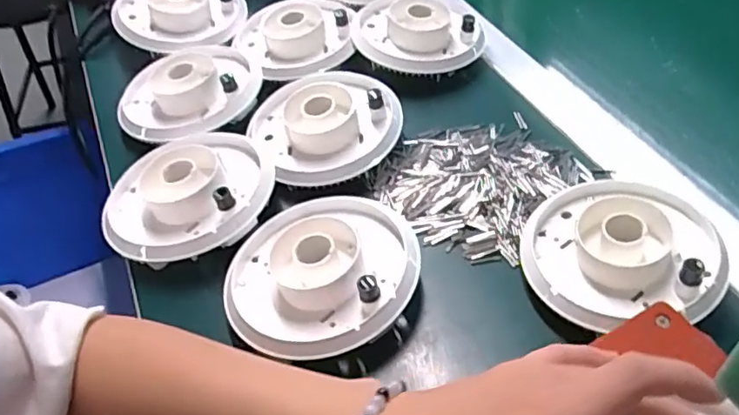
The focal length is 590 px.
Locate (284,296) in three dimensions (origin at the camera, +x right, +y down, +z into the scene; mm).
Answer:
(-54, 57, 380)

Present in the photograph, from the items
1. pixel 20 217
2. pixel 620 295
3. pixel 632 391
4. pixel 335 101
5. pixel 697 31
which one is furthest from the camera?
pixel 697 31

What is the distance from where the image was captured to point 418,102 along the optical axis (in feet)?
1.789

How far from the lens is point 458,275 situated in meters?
0.392

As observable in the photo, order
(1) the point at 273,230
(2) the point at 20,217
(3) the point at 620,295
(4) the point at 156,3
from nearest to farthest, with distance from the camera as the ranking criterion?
(3) the point at 620,295 < (1) the point at 273,230 < (4) the point at 156,3 < (2) the point at 20,217

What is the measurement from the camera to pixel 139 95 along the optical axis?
54.3 centimetres

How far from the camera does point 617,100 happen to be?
5.257ft

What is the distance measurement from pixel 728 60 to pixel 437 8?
1155 mm

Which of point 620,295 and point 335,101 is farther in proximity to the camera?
point 335,101

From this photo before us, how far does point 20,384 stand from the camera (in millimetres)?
274

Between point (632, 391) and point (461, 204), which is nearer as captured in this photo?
point (632, 391)

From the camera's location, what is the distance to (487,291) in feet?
1.258

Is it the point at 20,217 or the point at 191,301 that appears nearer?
the point at 191,301

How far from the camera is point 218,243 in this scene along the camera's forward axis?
405 mm

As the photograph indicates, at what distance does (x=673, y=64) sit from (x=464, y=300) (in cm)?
132.8

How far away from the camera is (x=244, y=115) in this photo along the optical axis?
51.5 centimetres

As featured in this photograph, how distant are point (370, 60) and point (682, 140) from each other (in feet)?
4.170

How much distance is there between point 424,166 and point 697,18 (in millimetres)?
1179

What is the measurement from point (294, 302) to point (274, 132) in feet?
0.588

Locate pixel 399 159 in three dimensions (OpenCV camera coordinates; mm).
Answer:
(24, -38, 469)

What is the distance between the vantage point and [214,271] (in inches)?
16.73

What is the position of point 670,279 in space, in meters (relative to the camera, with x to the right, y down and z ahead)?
(0.183, 0.044, 0.343)
